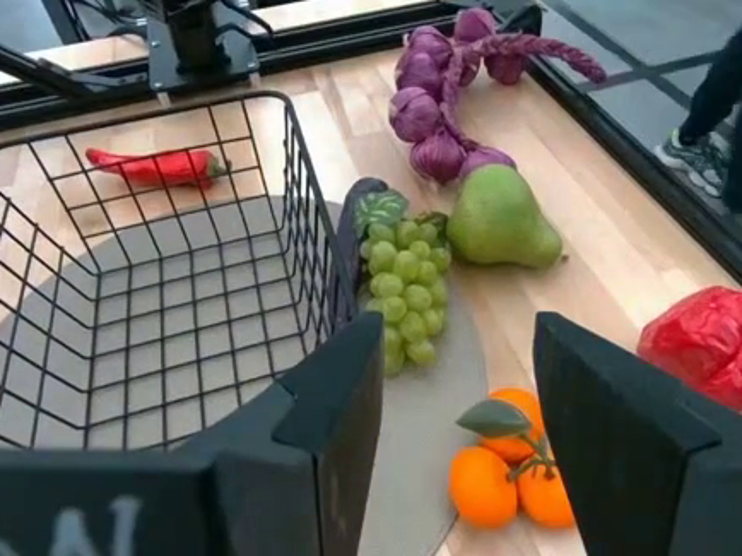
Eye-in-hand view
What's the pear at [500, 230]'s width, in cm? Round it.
Approx. 7 cm
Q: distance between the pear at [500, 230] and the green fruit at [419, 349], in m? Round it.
Approx. 0.11 m
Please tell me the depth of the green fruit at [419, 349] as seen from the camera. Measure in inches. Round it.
Approx. 15 in
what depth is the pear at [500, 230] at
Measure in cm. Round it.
Approx. 42 cm
